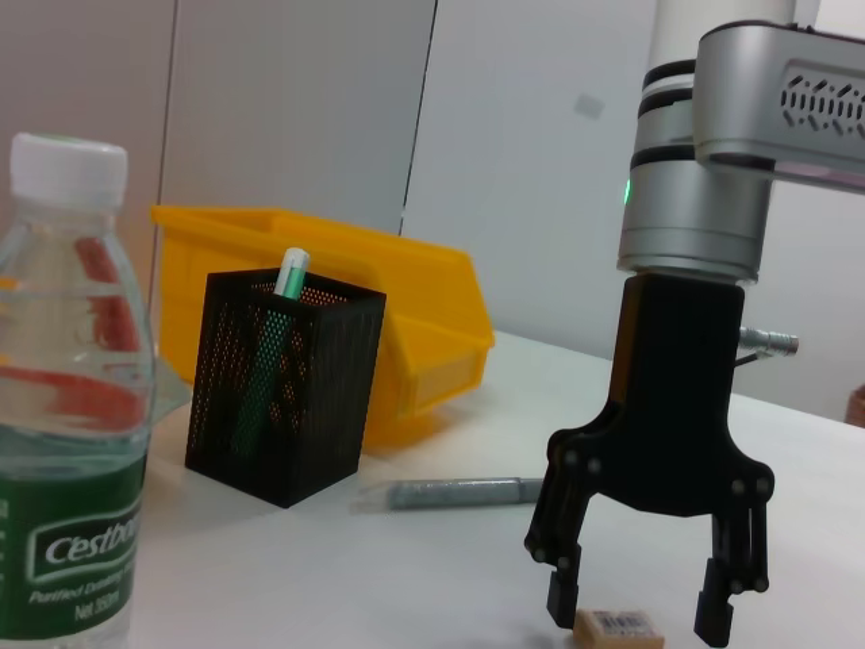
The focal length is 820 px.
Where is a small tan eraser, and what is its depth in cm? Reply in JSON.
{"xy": [618, 628], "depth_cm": 34.3}
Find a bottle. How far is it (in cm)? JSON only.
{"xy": [66, 445], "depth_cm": 23.7}
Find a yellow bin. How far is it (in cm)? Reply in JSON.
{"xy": [406, 298], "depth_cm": 63.2}
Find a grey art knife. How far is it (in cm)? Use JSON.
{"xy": [453, 496], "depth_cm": 46.0}
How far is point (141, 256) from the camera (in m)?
0.657
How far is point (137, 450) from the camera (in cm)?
25.9
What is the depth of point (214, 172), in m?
0.714
